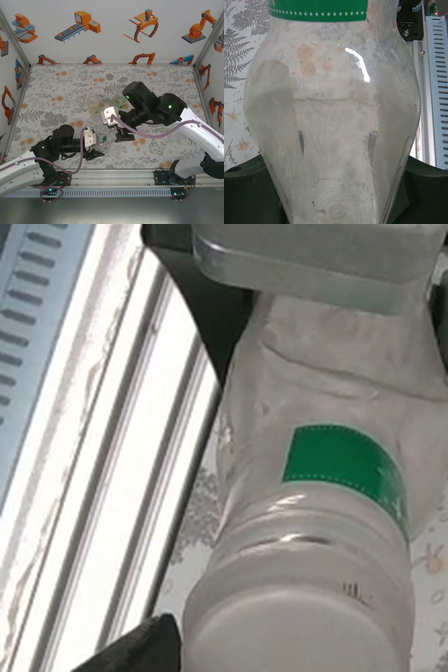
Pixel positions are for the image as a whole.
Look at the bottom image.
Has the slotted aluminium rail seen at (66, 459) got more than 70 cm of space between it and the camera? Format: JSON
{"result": false}
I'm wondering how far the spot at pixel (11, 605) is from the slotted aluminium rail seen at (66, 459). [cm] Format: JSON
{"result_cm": 8.3}
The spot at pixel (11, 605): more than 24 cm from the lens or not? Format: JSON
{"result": true}
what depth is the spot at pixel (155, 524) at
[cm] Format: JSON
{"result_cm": 44.3}
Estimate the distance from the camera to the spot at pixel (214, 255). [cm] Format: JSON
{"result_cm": 14.0}
